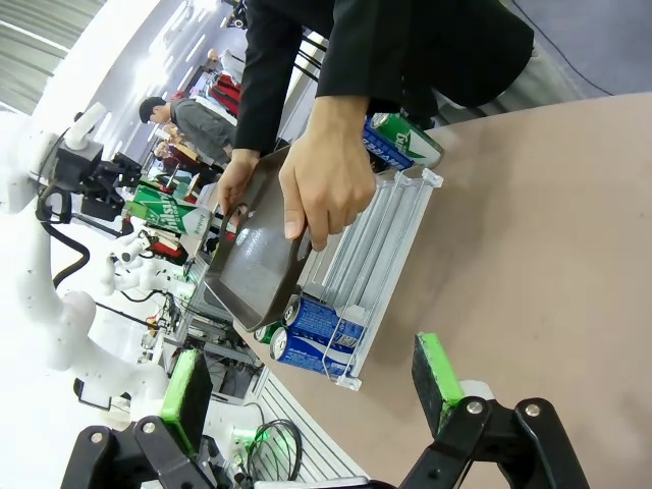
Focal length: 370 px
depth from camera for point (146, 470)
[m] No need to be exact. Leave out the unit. 0.09
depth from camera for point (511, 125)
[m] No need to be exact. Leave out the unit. 0.50
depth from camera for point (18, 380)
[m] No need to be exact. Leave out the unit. 2.00
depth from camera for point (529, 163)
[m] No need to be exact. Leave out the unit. 0.45
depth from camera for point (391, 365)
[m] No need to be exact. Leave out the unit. 0.53
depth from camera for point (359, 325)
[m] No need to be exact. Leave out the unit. 0.59
